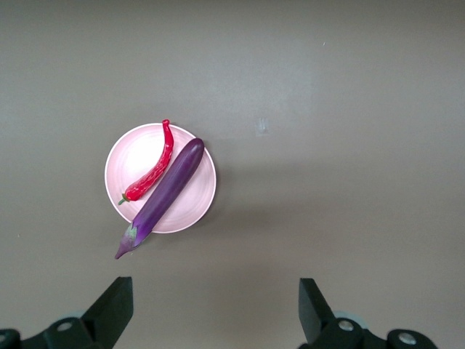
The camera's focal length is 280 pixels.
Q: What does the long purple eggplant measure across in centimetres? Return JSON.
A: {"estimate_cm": 3.7}
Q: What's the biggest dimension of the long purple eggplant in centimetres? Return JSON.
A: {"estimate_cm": 24.0}
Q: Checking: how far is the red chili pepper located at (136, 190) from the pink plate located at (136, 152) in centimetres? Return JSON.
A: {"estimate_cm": 7.0}
